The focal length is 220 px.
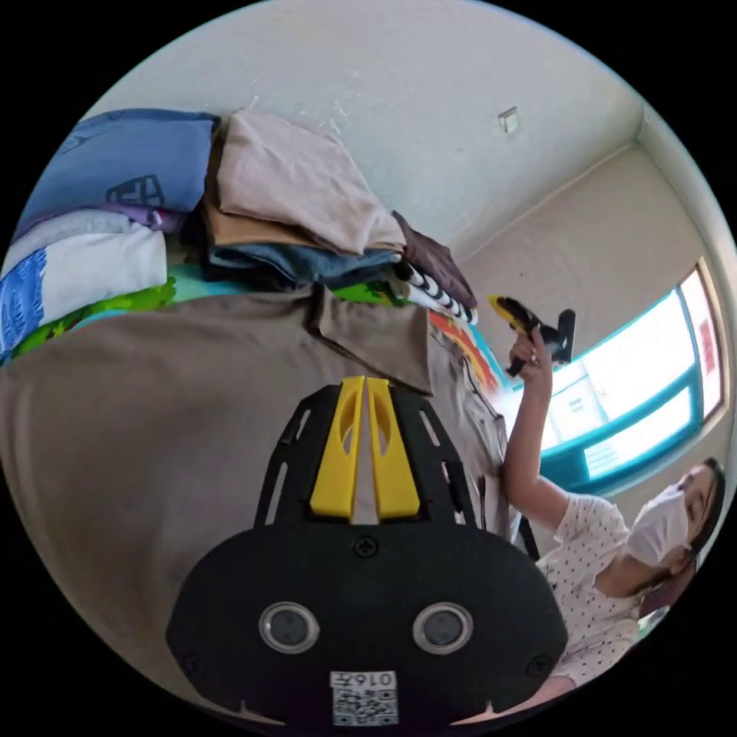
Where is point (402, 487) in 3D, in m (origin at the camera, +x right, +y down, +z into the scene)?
(0.010, 0.038, 0.067)

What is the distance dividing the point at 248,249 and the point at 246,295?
2.59 inches

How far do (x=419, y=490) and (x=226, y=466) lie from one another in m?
0.190

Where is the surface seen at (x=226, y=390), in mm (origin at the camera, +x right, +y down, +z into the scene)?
(-153, 16, 196)

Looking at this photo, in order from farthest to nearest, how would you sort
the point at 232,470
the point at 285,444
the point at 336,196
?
the point at 336,196 > the point at 232,470 > the point at 285,444

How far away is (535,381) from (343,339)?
15.42 inches

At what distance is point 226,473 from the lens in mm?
163

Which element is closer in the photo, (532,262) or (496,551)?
(496,551)

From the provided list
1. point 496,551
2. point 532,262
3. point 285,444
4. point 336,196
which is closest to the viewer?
point 496,551

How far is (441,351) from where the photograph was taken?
0.551m

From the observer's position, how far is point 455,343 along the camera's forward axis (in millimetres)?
607

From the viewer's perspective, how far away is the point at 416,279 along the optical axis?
0.498m

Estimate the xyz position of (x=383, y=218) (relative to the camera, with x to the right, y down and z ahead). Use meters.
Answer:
(0.019, -0.280, 0.326)

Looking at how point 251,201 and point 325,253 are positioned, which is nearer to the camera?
point 251,201

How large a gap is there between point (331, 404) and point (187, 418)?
0.173 m

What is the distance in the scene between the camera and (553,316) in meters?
1.317

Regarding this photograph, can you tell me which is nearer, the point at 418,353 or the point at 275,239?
the point at 275,239

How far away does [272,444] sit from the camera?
7.93 inches

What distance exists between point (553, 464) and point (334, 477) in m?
2.443

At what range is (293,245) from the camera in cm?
24.3

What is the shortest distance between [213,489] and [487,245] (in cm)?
209.6

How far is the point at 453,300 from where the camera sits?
65.5 cm

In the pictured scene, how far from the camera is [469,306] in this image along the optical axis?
68.8 centimetres
